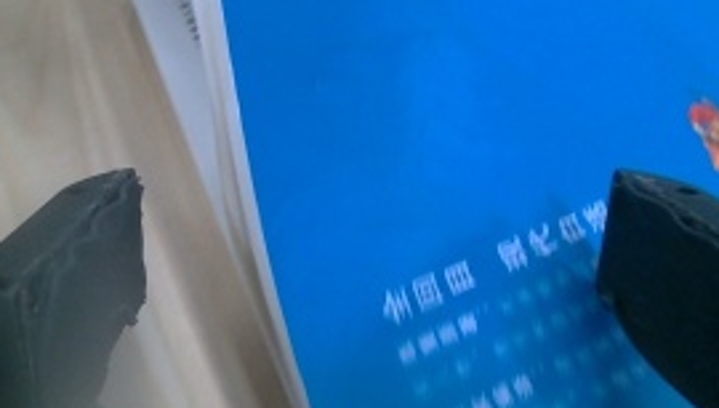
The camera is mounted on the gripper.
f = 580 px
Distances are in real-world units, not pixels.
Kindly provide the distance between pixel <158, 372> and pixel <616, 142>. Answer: Around 10.4cm.
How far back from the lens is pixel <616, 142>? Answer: Depth: 11.1cm.
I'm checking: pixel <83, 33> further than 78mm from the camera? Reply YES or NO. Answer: YES
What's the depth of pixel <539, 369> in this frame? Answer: Close to 9.7cm.
